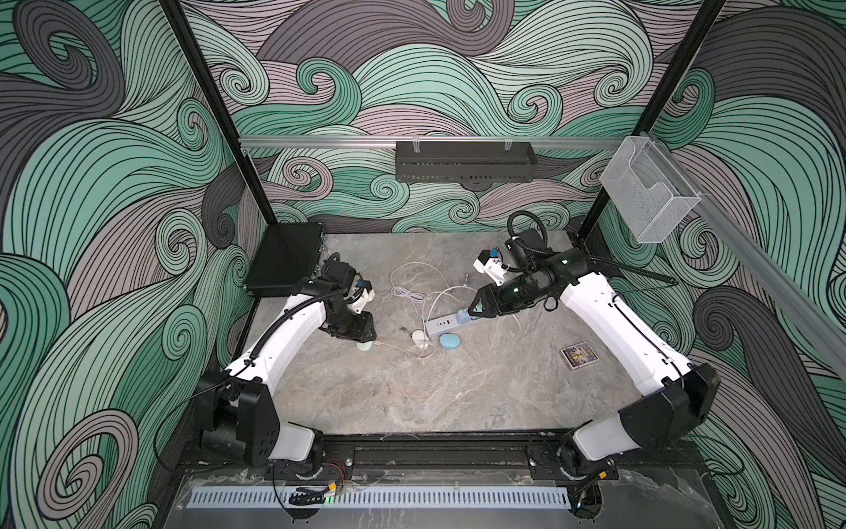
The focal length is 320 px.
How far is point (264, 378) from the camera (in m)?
0.43
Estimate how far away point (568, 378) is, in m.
0.88
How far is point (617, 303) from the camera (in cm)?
48.3
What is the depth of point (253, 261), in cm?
108.4
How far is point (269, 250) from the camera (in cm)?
111.6
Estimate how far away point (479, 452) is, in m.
0.77
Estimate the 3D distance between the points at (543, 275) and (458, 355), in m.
0.47
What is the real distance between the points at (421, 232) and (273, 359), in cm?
86.7
